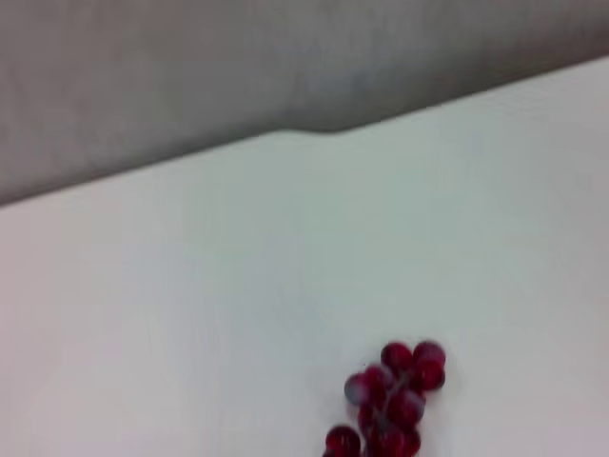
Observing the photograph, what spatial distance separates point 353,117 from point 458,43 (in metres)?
0.107

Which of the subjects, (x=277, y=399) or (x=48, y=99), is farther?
(x=48, y=99)

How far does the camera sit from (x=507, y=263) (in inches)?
15.57

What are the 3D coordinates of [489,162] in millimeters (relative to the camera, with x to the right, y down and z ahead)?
(149, -54, 454)

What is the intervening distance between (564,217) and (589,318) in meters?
0.082

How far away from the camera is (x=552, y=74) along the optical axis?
1.650ft

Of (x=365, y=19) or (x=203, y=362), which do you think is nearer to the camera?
(x=203, y=362)

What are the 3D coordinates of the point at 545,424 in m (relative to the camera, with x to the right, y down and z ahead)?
(0.139, 0.109, 0.329)

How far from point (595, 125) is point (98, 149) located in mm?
405

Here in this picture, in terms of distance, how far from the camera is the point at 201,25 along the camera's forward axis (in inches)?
16.54

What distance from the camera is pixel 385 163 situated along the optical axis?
464 mm

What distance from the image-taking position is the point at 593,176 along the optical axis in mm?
439

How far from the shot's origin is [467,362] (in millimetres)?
357

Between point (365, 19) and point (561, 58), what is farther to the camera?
point (561, 58)

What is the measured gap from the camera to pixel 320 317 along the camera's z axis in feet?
1.277

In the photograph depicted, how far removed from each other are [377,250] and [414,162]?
0.297 feet

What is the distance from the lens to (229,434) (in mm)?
351
